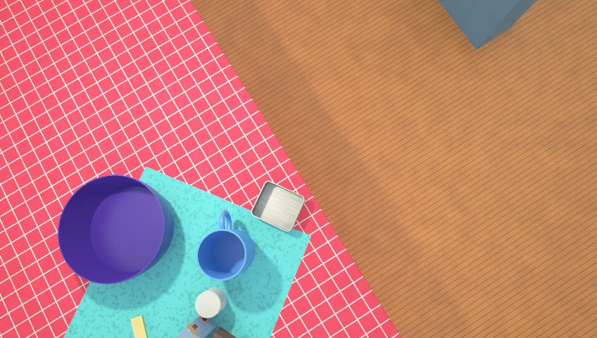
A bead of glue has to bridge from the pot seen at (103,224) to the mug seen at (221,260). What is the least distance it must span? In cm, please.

7.1 cm

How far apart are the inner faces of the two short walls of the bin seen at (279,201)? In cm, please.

8.4 cm

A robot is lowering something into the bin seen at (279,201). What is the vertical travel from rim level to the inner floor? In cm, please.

2.9 cm

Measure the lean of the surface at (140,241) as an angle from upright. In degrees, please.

90 degrees

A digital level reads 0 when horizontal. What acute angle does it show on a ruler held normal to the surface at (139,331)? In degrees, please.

90 degrees

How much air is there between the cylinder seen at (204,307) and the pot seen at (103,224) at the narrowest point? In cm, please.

10.2 cm

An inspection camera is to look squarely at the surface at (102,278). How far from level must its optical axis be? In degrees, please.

5 degrees

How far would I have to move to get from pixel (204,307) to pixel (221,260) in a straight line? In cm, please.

9.6 cm

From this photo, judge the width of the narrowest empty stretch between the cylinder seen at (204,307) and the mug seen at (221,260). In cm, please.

3.1 cm

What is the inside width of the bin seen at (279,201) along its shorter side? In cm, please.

7.3 cm

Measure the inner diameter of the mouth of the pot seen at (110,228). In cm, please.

19.4 cm

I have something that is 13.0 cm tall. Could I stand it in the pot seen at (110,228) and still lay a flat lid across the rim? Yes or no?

No

